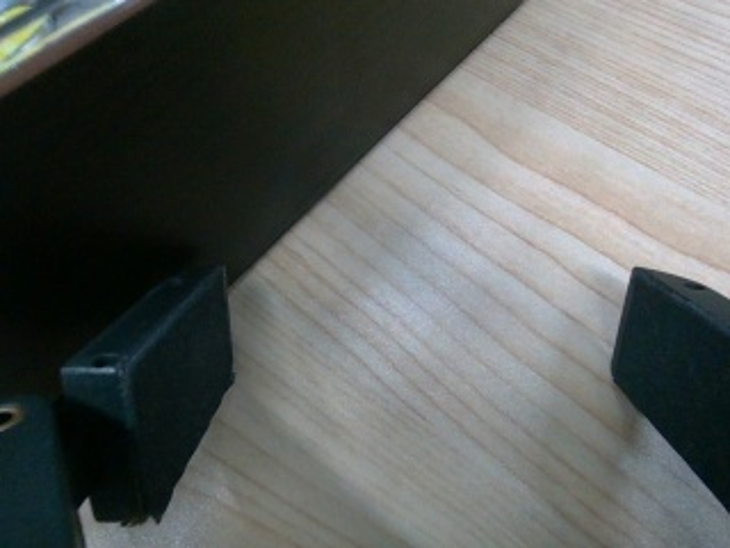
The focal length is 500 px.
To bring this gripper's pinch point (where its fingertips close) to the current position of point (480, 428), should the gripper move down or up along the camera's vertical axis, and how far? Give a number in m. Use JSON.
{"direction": "down", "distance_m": 0.022}

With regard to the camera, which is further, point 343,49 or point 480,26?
point 480,26

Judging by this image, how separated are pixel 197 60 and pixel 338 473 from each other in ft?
0.24

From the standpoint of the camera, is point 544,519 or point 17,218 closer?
point 17,218

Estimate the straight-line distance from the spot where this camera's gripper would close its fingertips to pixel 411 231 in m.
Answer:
0.02

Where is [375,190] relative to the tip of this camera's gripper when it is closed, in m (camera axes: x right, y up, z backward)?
(-0.008, 0.029, -0.011)

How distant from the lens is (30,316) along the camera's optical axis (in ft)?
0.23

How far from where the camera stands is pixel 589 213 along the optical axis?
11.9cm

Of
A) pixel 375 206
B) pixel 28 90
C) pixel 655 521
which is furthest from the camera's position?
pixel 375 206

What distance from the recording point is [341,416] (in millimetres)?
98

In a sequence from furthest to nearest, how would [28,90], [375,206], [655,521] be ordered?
[375,206], [655,521], [28,90]

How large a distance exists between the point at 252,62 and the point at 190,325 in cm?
4.1

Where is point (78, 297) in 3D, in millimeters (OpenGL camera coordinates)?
(-40, -3, -69)

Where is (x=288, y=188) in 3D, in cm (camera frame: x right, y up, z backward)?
(-1.6, 1.8, -10.6)

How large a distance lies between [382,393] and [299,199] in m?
0.05

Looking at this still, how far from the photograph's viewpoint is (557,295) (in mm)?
109

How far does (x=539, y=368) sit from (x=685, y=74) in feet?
0.34

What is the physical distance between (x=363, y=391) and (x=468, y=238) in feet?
0.14

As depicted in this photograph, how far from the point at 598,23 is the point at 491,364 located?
117 millimetres

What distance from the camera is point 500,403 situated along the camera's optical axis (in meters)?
0.10

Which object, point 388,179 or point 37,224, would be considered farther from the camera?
point 388,179

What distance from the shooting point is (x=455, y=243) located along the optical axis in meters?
0.12

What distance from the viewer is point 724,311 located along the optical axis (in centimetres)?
7.1

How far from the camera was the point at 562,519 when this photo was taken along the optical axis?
0.09m

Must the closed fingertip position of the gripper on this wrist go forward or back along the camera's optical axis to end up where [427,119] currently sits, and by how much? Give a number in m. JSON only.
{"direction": "forward", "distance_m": 0.022}

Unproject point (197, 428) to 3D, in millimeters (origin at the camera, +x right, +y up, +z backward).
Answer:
(-26, -24, -77)

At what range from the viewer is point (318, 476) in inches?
3.66
